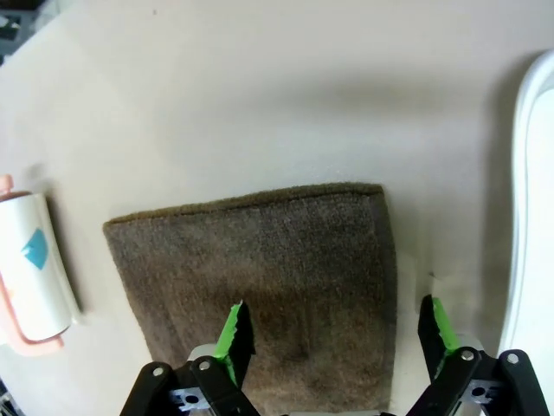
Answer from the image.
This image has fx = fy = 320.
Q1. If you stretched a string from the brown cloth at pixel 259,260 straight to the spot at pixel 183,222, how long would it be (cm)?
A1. About 4.5 cm, straight-line.

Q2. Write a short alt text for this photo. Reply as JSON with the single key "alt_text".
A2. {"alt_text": "A brown cloth lying on a pale surface, with black and green gripper fingers at the bottom of the view."}

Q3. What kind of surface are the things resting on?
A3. A plain, pale off-white surface

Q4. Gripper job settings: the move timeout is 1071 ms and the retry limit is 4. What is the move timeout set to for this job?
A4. 1071 ms

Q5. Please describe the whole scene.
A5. A brown cloth lies on a pale surface, with two black and green gripper fingers reaching in from the bottom. At the left edge is a white and pink object with a blue mark on it, and part of a white object with a rounded rim shows at the right edge.

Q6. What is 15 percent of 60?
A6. 9

